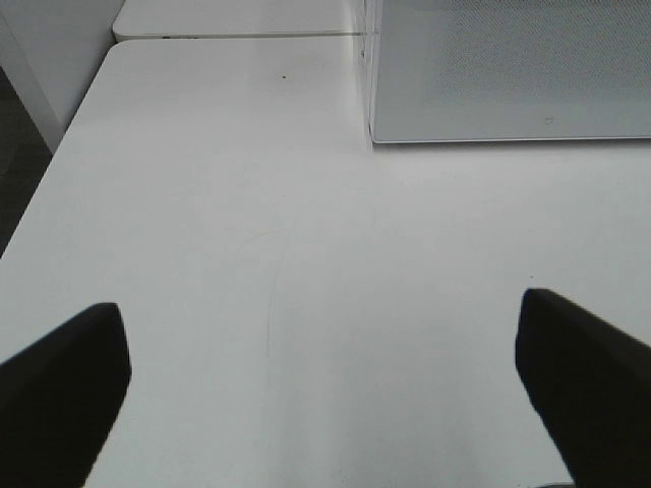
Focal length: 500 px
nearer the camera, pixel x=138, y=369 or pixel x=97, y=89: pixel x=138, y=369
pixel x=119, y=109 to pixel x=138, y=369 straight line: 0.35 m
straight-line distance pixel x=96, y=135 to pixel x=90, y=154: 0.03 m
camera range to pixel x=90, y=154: 0.55 m
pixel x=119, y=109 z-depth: 0.60 m
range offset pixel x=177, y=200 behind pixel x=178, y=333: 0.10 m
